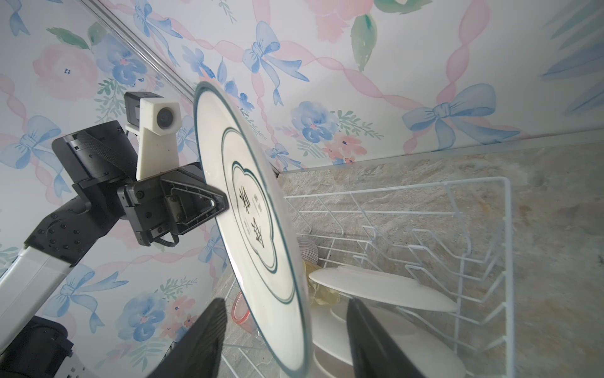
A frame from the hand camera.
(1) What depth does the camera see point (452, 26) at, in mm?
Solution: 296 mm
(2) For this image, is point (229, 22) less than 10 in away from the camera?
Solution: no
